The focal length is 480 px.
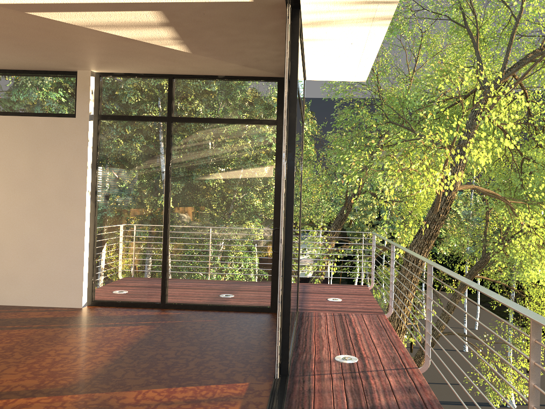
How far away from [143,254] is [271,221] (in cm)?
140

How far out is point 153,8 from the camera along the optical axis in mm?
3040

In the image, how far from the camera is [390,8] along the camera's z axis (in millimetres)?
3452

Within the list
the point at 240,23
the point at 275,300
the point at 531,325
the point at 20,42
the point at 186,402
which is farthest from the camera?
the point at 275,300

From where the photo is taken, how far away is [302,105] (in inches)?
179

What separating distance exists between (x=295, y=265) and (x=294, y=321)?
1.80 ft

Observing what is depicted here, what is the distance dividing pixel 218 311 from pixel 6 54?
310cm

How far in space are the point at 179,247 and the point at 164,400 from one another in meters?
2.43

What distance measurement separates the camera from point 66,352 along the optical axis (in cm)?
367

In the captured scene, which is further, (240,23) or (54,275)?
(54,275)

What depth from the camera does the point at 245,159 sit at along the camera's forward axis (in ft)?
16.6

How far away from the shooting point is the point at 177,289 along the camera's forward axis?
5132mm

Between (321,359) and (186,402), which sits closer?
(186,402)

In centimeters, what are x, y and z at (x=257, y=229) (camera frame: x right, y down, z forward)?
(-15, 26, 505)

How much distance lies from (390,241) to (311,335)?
159cm

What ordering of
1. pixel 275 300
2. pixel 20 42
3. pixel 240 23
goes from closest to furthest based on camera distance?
pixel 240 23 → pixel 20 42 → pixel 275 300

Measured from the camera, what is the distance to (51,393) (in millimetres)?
2923

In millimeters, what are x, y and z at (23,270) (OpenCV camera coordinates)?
(-2580, 690, 5166)

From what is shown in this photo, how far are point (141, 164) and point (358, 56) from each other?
2.51m

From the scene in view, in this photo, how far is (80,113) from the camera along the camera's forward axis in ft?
16.8

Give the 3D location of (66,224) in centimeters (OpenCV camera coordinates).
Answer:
(-213, 21, 513)

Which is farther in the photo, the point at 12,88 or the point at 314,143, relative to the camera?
the point at 314,143

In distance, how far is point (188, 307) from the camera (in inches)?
201
